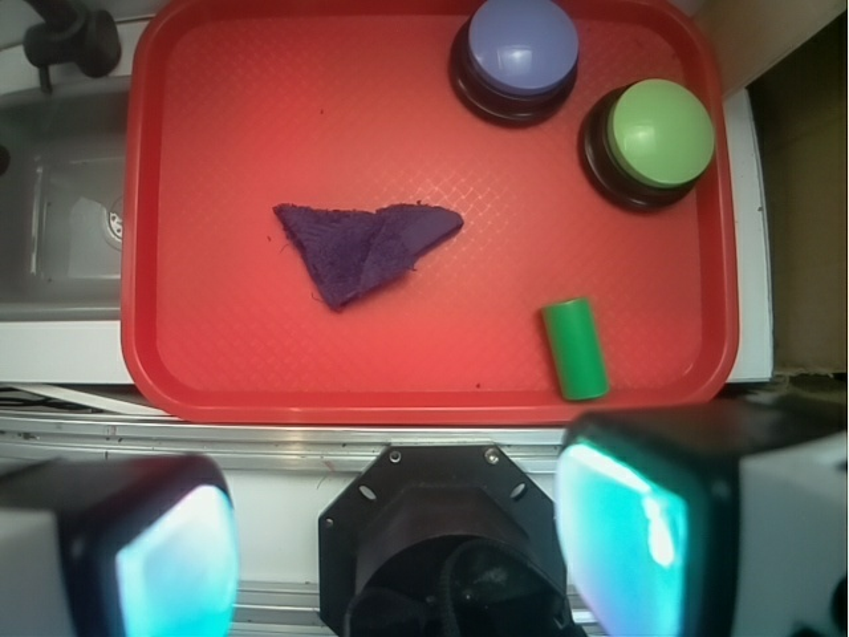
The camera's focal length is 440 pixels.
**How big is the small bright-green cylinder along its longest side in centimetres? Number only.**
6.3

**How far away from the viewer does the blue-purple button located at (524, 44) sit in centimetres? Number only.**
26.2

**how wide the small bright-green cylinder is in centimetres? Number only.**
2.9

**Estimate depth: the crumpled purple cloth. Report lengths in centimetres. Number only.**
26.9

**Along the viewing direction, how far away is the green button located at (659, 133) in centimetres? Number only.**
25.8

